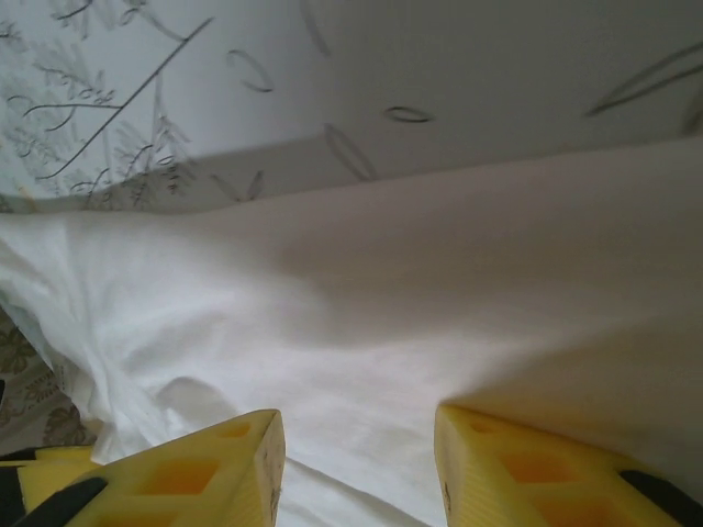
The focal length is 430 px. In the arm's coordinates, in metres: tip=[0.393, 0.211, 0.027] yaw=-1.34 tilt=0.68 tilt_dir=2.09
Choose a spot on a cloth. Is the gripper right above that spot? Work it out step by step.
Cloth: at (523, 291)
Spot straight below the gripper: (387, 394)
Gap right in the image ≈ 0.023 m
Gap up in the image ≈ 0.042 m
Image right, in the arm's axes = (cos(yaw), sin(yaw)) = (cos(-1.34), sin(-1.34)) = (0.229, -0.973)
Image up, in the arm's axes = (-sin(yaw), cos(yaw)) = (0.973, 0.229)
Move = gap right * image right + gap up * image up = 0.023 * (0.229, -0.973) + 0.042 * (0.973, 0.229) = (0.046, -0.013) m
Target = tip + move = (0.393, 0.211) + (0.046, -0.013) = (0.439, 0.198) m
Length of the move = sqrt(0.046^2 + (-0.013)^2) = 0.048 m
Lined up (within 0.02 m)? 0.048 >= 0.02, so no
